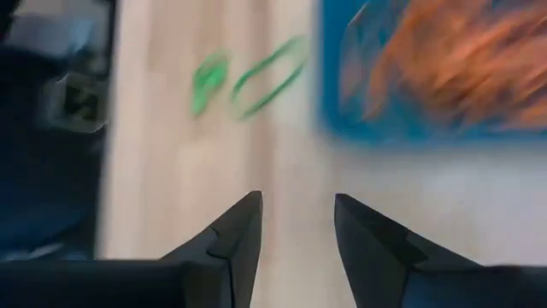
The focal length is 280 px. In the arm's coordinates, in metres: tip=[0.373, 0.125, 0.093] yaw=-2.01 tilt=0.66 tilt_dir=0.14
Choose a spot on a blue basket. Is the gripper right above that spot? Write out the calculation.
Blue basket: at (399, 127)
Spot straight below the gripper: (343, 204)
Error right in the image ≈ 0.039 m
Error up in the image ≈ 0.050 m
Image right, in the arm's axes = (cos(yaw), sin(yaw)) = (cos(-2.01), sin(-2.01)) = (-0.425, -0.905)
Image up, in the arm's axes = (-sin(yaw), cos(yaw)) = (0.905, -0.425)
Move = error right × image right + error up × image up = 0.039 × (-0.425, -0.905) + 0.050 × (0.905, -0.425) = (0.029, -0.057) m
New position = tip + move = (0.373, 0.125) + (0.029, -0.057) = (0.402, 0.068) m
Distance to move = √(0.029² + (-0.057)²) = 0.064 m
Lined up (within 0.02 m)? 0.064 ≥ 0.02, so no
